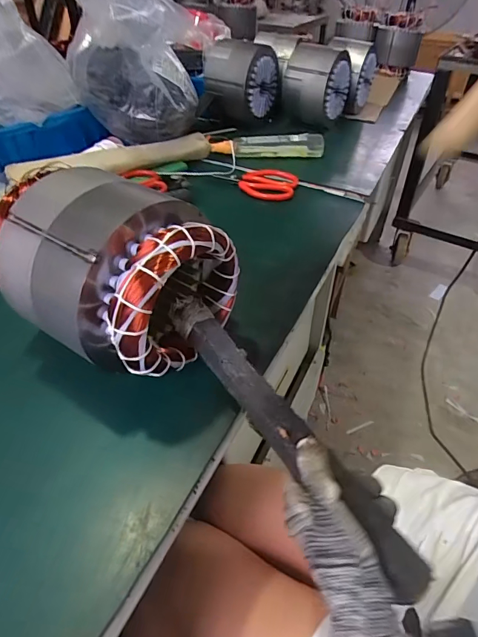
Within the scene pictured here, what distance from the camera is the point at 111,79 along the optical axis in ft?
1.99

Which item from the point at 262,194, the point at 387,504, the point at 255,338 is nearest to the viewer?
the point at 387,504

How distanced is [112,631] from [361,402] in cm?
108.6

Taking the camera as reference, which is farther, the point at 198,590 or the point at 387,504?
the point at 198,590

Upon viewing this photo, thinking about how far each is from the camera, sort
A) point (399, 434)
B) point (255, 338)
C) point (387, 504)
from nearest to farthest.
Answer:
point (387, 504) → point (255, 338) → point (399, 434)

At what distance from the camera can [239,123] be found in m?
0.89

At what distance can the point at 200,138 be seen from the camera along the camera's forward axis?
725 millimetres

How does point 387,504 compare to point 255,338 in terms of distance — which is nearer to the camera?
point 387,504

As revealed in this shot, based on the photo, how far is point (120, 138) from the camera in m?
0.69

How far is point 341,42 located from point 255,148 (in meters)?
0.41

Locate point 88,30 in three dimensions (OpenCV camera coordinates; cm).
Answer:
(-22.4, -43.6, 61.4)

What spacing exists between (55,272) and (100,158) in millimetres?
368

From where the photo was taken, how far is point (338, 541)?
26.6cm

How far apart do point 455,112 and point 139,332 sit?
0.846 ft

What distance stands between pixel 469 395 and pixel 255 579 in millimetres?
1093

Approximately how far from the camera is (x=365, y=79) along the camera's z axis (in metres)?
0.97

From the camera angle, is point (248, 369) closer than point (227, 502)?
Yes

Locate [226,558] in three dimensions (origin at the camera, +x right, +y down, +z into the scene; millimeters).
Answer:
(-12, 275, 462)

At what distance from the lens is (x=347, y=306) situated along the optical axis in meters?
1.50

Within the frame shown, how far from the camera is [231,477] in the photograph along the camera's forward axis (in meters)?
0.55

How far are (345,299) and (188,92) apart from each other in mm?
1037

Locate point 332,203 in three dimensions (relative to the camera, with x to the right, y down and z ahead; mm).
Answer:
(156, -189, 636)

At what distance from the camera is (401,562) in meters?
0.29
